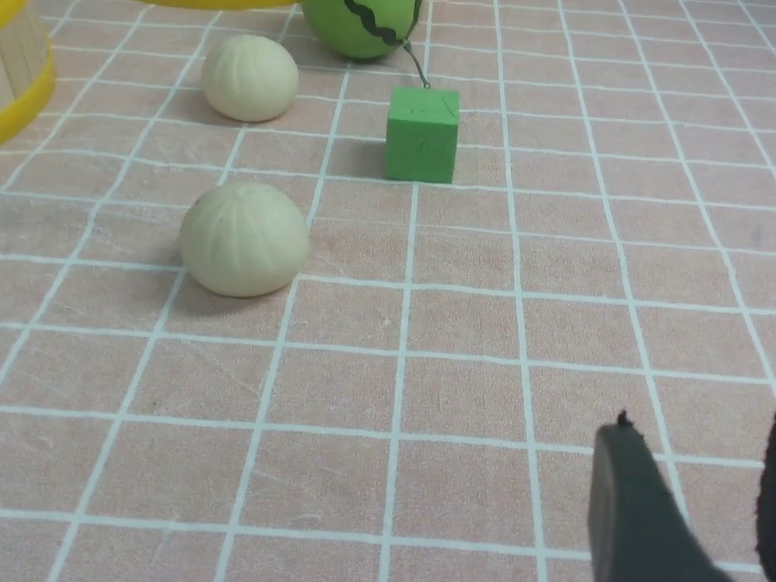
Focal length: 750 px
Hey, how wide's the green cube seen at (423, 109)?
around 4 centimetres

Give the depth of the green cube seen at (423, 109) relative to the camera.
around 38 centimetres

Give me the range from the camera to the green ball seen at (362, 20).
around 45 centimetres

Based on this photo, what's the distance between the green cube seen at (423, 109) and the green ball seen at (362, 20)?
around 10 centimetres

